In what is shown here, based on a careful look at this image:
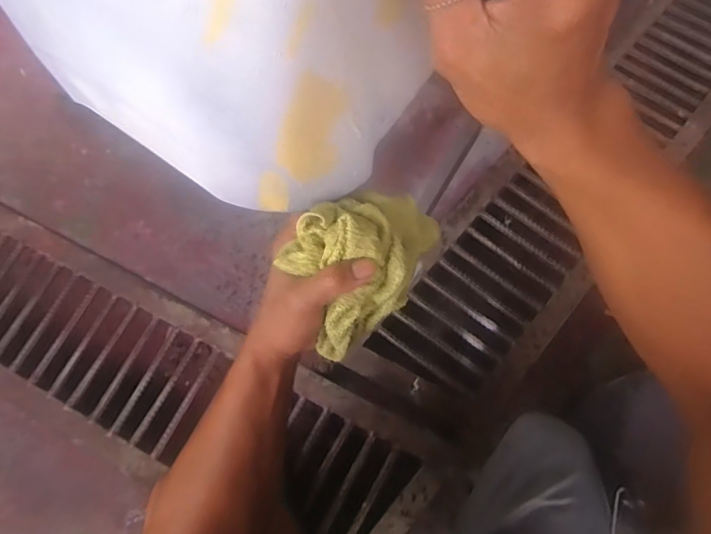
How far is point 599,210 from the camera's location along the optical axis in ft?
0.865

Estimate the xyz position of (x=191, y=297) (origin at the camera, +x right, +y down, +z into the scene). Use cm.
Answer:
(-33.6, 6.2, 99.9)

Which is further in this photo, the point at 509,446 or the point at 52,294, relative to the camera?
the point at 52,294

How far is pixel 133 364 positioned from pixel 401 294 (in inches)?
31.07

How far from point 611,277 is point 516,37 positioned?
14.8 cm

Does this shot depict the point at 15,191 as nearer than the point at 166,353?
No

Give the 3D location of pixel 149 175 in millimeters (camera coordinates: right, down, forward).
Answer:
(-457, -204, 1081)

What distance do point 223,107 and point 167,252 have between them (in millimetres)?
820

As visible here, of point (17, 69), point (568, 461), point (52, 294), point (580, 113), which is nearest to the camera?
point (580, 113)

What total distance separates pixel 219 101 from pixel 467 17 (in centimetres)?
14.3

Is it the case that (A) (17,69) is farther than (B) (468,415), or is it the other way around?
(A) (17,69)

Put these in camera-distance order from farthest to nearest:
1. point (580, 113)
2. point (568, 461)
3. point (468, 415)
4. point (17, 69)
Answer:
point (17, 69), point (468, 415), point (568, 461), point (580, 113)

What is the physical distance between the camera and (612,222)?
26.3 centimetres

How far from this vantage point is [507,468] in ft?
2.109

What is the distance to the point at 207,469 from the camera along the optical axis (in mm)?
380

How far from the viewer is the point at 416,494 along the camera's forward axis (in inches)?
34.74

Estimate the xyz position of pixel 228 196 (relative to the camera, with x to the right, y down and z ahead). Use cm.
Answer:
(-9.5, -5.3, 36.5)

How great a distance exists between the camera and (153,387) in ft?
3.185

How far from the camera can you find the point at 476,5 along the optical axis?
0.720 ft

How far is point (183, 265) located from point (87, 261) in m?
0.214

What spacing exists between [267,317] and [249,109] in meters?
0.162

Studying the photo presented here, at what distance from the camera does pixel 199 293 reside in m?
1.001

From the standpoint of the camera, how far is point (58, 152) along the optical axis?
112.1cm
